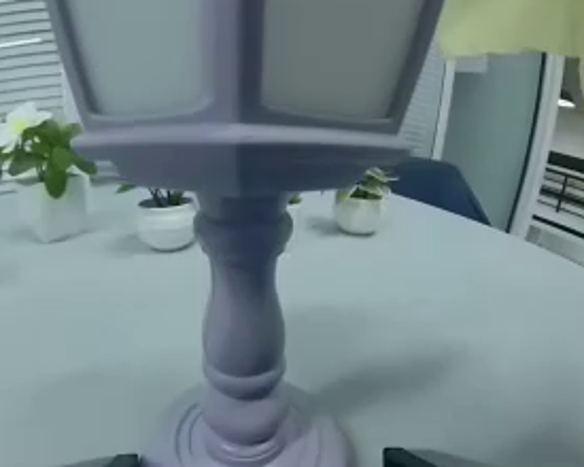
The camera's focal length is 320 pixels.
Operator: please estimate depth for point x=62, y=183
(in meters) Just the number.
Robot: 0.282
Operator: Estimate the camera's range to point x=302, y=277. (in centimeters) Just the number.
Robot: 26.1
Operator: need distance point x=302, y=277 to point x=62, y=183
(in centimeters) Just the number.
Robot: 25.6
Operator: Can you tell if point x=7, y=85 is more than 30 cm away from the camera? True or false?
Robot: true
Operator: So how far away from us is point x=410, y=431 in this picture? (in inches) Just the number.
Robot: 4.7
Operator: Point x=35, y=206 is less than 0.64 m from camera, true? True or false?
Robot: true
